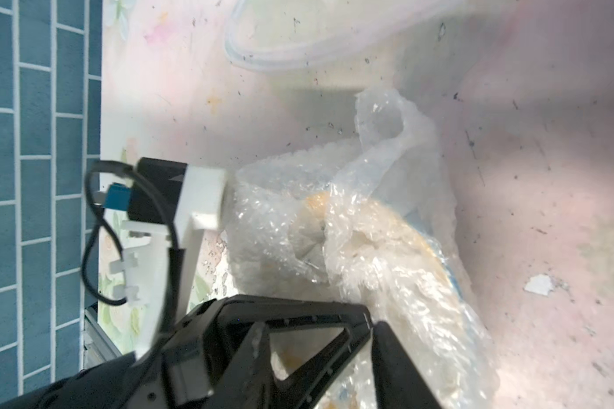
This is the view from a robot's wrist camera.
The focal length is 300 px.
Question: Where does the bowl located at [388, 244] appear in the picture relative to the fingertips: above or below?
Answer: In the picture, the bowl located at [388, 244] is above the fingertips.

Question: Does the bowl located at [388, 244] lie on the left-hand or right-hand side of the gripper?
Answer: Right for the bowl located at [388, 244].

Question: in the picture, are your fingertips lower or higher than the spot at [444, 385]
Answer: In the picture, the fingertips appear higher than the spot at [444, 385].

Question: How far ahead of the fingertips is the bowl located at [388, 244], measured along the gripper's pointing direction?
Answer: The bowl located at [388, 244]: 4.1 cm.

